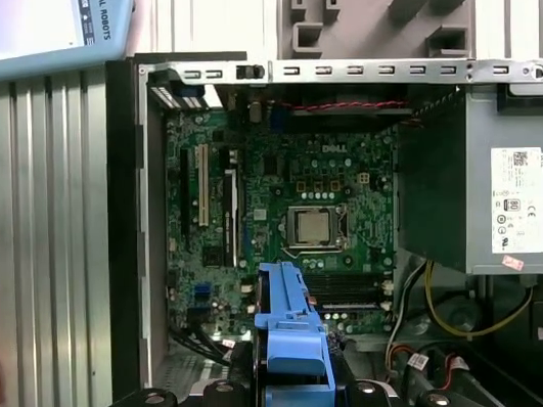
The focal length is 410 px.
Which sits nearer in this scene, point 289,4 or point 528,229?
point 528,229

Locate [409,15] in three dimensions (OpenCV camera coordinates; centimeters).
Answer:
(15.0, -20.4, 43.9)

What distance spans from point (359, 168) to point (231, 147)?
139mm

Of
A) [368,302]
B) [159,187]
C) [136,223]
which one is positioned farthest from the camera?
[368,302]

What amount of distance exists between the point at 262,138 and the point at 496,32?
0.291 m

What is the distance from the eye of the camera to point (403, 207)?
0.436 metres

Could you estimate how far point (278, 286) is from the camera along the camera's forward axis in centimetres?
20.7

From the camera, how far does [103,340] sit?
45.4cm

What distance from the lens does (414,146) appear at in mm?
401

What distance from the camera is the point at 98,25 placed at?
1.327 feet

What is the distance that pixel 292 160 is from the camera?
17.15 inches

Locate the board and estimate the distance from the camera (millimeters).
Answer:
(283, 197), 436 millimeters

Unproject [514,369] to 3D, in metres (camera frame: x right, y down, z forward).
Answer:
(0.236, 0.161, 0.394)

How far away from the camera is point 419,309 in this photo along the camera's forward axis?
0.452 m

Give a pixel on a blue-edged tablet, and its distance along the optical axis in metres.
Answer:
(7,3), 0.411 metres

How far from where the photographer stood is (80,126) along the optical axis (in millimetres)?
446

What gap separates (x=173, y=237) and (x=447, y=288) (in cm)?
30.7

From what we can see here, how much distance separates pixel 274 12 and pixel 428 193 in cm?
25.7

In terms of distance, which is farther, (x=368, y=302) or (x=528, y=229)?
(x=368, y=302)
